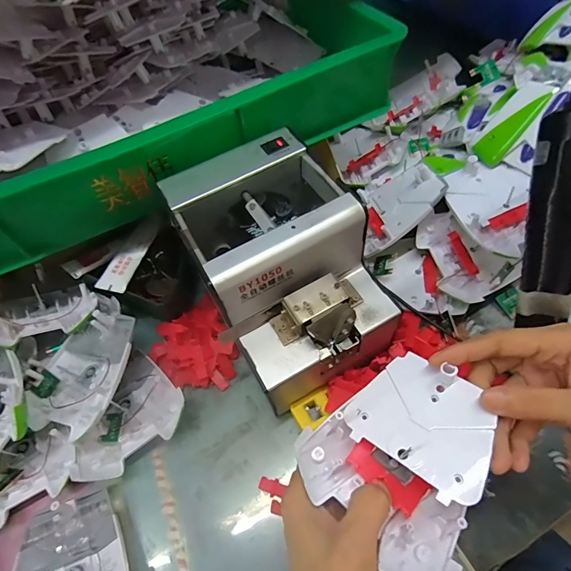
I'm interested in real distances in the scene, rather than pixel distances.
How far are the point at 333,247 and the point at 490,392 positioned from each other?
0.15 meters

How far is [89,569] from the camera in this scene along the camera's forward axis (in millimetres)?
284

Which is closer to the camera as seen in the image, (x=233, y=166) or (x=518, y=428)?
(x=518, y=428)

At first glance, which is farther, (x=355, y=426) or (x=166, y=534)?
(x=166, y=534)

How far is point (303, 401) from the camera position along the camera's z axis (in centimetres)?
32.3

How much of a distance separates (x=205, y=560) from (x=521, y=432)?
24.5 centimetres

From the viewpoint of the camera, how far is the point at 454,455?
8.53 inches

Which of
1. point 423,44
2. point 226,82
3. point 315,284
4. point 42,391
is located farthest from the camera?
point 423,44

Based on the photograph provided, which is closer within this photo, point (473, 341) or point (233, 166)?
point (473, 341)

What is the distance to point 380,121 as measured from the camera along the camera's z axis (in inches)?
19.38

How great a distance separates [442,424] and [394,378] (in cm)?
3.9

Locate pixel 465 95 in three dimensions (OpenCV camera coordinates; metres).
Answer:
(0.239, -0.252, 0.498)

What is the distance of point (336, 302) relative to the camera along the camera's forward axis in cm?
27.8

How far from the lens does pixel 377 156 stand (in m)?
0.47

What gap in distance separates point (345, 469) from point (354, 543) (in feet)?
0.16

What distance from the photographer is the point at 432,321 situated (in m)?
0.36

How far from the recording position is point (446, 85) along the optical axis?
52.2 cm

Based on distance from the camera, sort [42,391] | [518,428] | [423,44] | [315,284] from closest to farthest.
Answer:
[518,428]
[315,284]
[42,391]
[423,44]

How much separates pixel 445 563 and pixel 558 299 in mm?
196

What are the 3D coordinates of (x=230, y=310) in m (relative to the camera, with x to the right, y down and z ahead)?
(-0.040, 0.018, 0.271)

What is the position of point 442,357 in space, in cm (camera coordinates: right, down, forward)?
(9.8, 4.5, 23.4)

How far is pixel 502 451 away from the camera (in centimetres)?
21.3

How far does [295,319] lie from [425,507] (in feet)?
0.46
